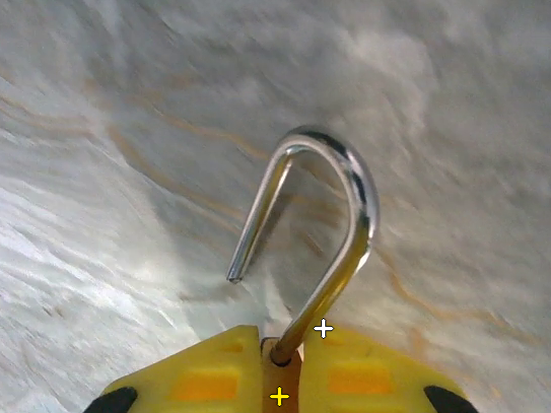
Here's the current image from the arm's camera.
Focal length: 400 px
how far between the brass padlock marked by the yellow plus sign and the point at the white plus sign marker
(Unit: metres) 0.017
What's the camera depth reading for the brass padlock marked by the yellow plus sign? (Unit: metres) 0.078
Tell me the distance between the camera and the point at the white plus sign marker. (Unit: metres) 0.087
